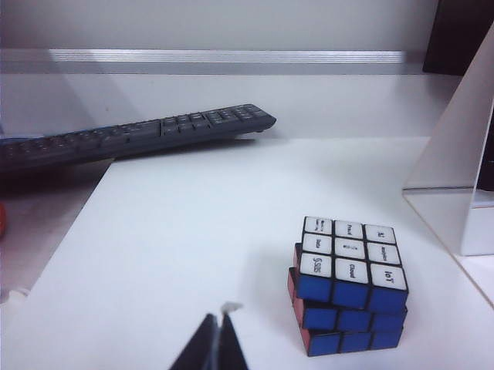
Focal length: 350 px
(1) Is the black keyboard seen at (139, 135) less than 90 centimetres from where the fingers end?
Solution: yes
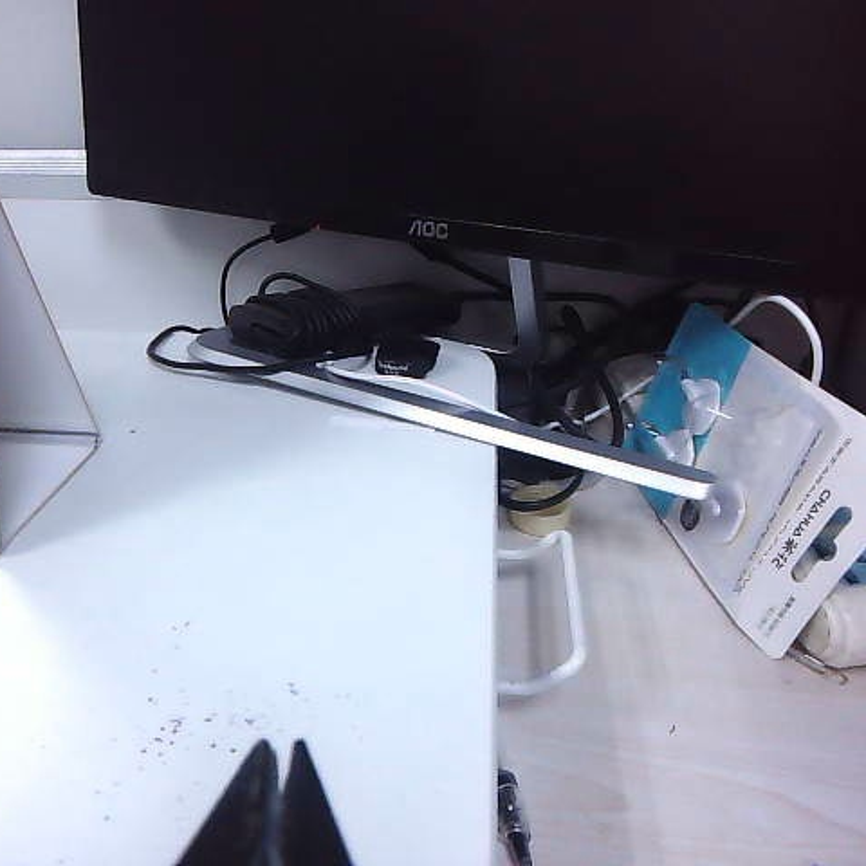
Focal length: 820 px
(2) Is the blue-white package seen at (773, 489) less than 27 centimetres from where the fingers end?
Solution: no
